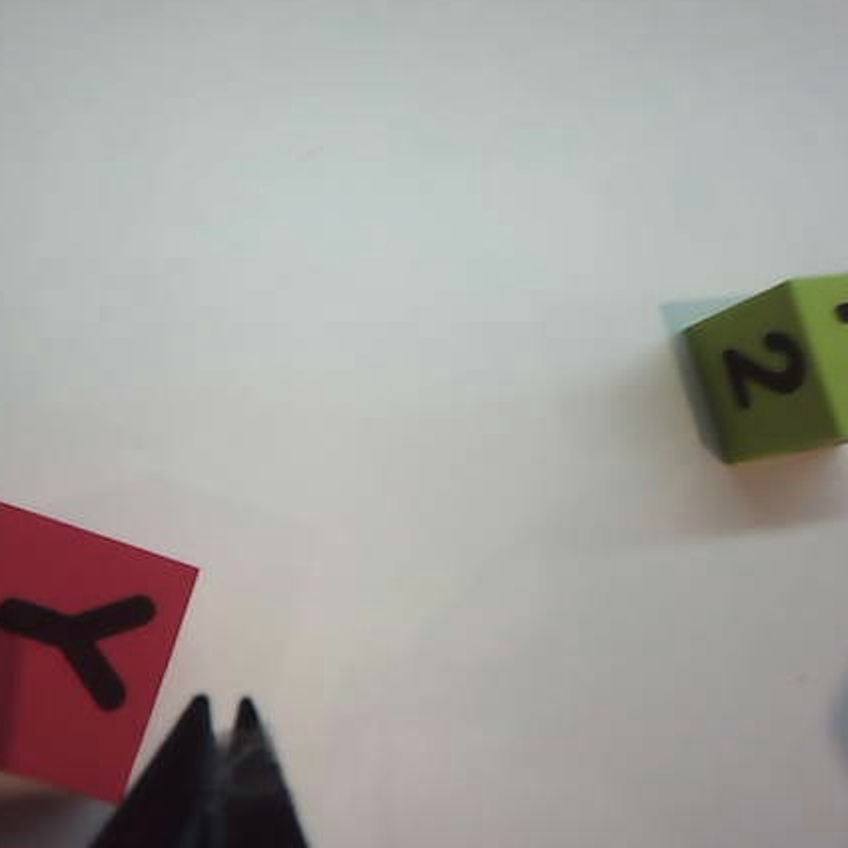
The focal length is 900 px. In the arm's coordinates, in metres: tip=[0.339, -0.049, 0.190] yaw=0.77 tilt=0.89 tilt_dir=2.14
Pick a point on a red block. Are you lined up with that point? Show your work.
Red block: at (36, 669)
Where the gripper would land if lowered vertically: (141, 722)
Offset right in the image ~ -0.022 m
Offset up in the image ~ 0.010 m
Image right, in the arm's axes = (cos(yaw), sin(yaw)) = (cos(0.77), sin(0.77)) = (0.718, 0.696)
Image up, in the arm's axes = (-sin(yaw), cos(yaw)) = (-0.696, 0.718)
Move = offset right * image right + offset up * image up = -0.022 * (0.718, 0.696) + 0.010 * (-0.696, 0.718) = (-0.023, -0.008) m
New position = tip + move = (0.339, -0.049) + (-0.023, -0.008) = (0.316, -0.057) m
Length of the move = sqrt((-0.023)**2 + (-0.008)**2) = 0.024 m
Lined up (within 0.02 m)? 0.024 >= 0.02, so no
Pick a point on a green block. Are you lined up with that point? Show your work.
Green block: at (813, 364)
Where the gripper would land if lowered vertically: (141, 722)
Offset right in the image ~ 0.190 m
Offset up in the image ~ 0.104 m
Image right, in the arm's axes = (cos(yaw), sin(yaw)) = (cos(0.77), sin(0.77)) = (0.718, 0.696)
Image up, in the arm's axes = (-sin(yaw), cos(yaw)) = (-0.696, 0.718)
Move = offset right * image right + offset up * image up = 0.190 * (0.718, 0.696) + 0.104 * (-0.696, 0.718) = (0.064, 0.207) m
New position = tip + move = (0.339, -0.049) + (0.064, 0.207) = (0.403, 0.158) m
Length of the move = sqrt(0.064**2 + 0.207**2) = 0.217 m
Lined up (within 0.02 m)? 0.217 >= 0.02, so no
